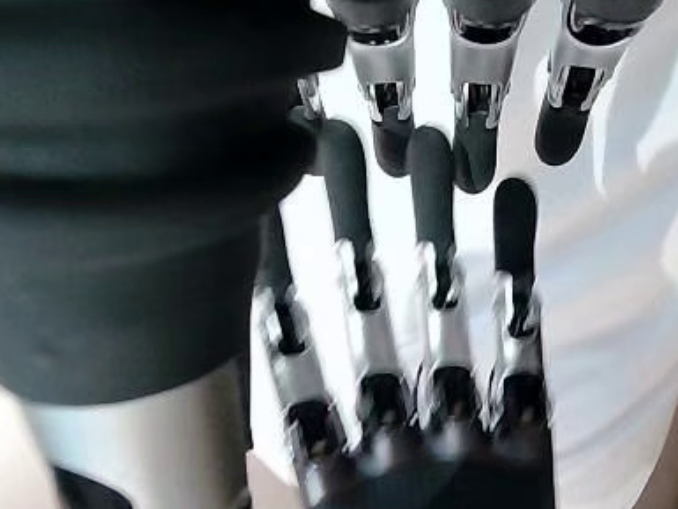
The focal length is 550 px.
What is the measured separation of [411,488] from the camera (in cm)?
14.8

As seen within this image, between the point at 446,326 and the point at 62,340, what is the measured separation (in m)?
0.120

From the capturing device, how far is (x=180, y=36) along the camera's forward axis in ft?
0.169

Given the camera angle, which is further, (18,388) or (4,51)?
(18,388)

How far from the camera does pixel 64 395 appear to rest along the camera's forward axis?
0.069 m

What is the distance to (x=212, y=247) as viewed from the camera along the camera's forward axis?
65mm

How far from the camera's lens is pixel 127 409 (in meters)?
0.070

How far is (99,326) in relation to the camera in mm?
64

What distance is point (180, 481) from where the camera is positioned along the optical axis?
0.076 meters

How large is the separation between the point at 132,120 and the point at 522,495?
0.143 meters

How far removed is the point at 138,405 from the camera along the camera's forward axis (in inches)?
2.76

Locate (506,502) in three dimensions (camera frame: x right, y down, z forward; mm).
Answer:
(47, 70, 146)

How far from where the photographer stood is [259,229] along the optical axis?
0.232 feet

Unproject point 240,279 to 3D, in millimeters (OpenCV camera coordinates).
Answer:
(-12, 3, 71)

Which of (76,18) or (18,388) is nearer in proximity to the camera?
(76,18)

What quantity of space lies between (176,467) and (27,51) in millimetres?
52

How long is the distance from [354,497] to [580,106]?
0.400 feet

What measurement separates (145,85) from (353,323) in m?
0.129

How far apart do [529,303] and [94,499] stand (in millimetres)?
128

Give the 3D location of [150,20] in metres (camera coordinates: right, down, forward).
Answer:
(-0.015, -0.019, 0.050)
